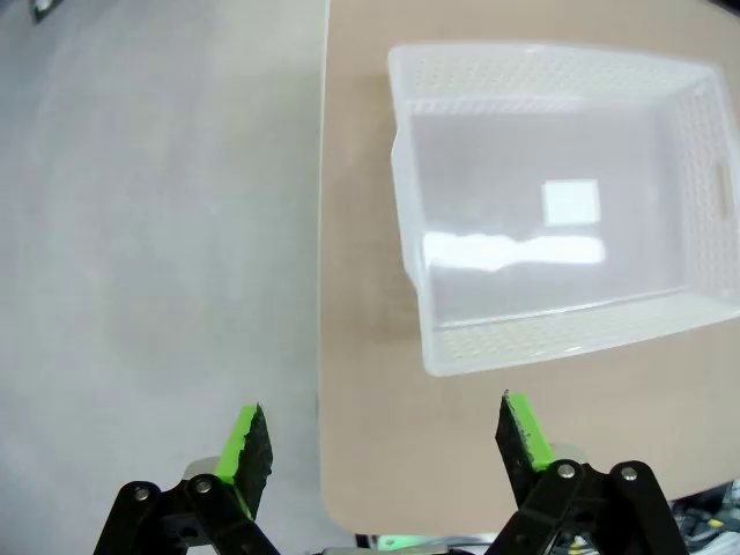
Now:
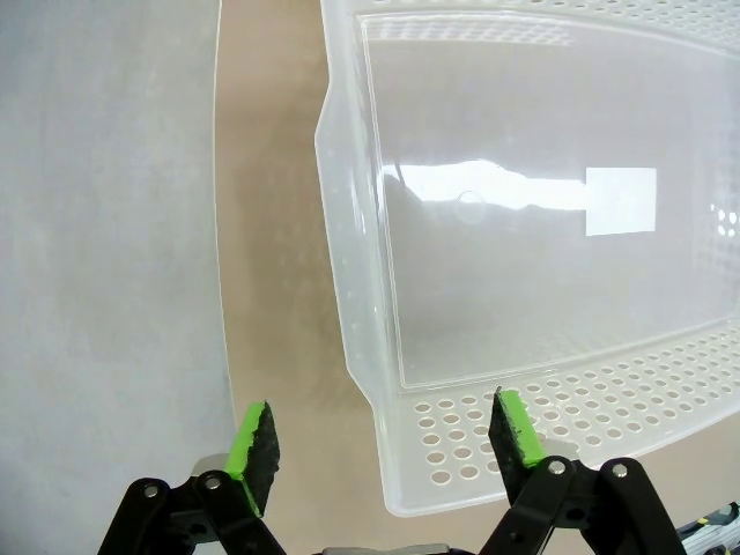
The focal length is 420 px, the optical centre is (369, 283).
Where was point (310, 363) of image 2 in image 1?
[378, 306]
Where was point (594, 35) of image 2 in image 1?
[557, 105]
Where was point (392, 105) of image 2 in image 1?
[434, 150]
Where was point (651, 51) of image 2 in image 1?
[598, 112]
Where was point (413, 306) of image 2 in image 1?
[445, 271]
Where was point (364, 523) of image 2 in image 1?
[405, 446]
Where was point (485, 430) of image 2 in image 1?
[490, 345]
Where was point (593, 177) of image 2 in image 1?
[558, 194]
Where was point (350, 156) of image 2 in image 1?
[417, 163]
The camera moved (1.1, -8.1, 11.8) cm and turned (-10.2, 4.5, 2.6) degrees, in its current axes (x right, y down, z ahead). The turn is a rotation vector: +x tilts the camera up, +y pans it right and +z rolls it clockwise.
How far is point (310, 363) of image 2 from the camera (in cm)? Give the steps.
In image 1: (378, 306)
Lens distortion: small
Corrected for the turn = (378, 306) rotated by (10.2, -4.5, -2.6) degrees = (344, 231)
Shift in y = 231 − 363 = -132 px
Pixels from centre = 231 − 283 = -52 px
Depth = (focal length × move down − pixels from centre × move ahead) / shift = (420 × (-8.1) − (-52) × 11.8) / (-132) = (-3402 − (-613.6)) / (-132) = -2788.4 / (-132) = 21.1 cm
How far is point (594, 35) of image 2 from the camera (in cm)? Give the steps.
In image 1: (557, 105)
Lens distortion: too large to triangulate
Depth ≈ 16.5 cm
